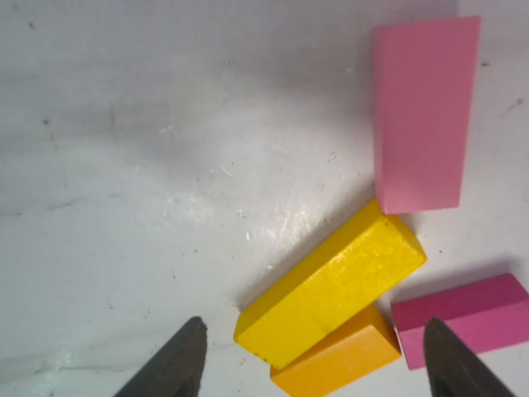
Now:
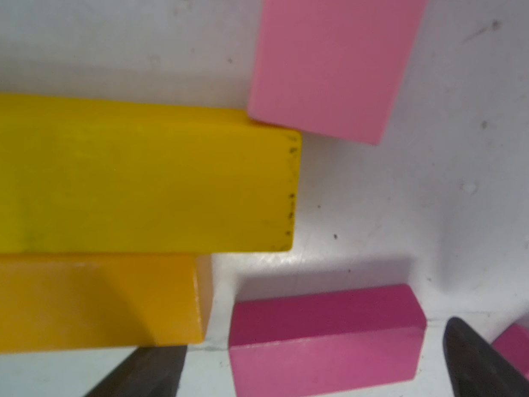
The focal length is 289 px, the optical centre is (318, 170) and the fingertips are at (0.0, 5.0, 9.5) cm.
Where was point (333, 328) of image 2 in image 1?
[457, 312]
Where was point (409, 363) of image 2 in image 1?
[525, 328]
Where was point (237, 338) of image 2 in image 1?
[399, 328]
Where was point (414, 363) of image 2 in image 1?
out of view
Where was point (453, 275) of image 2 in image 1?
out of view
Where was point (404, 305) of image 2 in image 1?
[508, 288]
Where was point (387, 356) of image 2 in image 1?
[504, 326]
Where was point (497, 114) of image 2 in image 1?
out of view
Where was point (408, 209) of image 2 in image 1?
[491, 223]
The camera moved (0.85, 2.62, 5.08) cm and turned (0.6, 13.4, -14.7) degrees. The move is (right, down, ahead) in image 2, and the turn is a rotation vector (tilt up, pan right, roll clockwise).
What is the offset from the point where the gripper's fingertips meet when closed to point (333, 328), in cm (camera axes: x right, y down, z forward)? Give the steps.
In image 1: (457, 312)
Lens distortion: small, but non-square pixels can throw off triangulation
Estimated depth ≈ 8.5 cm
Right of the camera ≈ 0.4 cm
Down from the camera ≈ 4.4 cm
From the fingertips = (right, down, depth) - fingertips = (0.4, 4.4, 8.5) - (0.0, 5.0, 9.5) = (0.4, -0.6, -1.0) cm
Between the fingers? maybe
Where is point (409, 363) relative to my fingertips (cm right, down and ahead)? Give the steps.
In image 1: (525, 328)
Lens distortion: small, but non-square pixels can throw off triangulation
Estimated depth ≈ 9.3 cm
Right of the camera ≈ 2.9 cm
Down from the camera ≈ 5.8 cm
From the fingertips = (right, down, depth) - fingertips = (2.9, 5.8, 9.3) - (0.0, 5.0, 9.5) = (2.9, 0.8, -0.2) cm
Between the fingers? maybe
